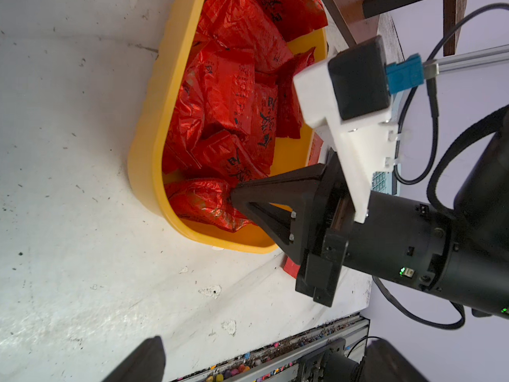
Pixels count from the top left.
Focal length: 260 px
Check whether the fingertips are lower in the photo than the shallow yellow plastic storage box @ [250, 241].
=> Yes.
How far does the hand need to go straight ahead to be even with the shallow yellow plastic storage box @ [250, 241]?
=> 13.0 cm or so.
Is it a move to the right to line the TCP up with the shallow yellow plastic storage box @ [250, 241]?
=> no
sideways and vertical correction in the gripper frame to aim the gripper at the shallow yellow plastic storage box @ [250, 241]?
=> It's 1.6 cm to the left and 4.2 cm down in the gripper's frame.
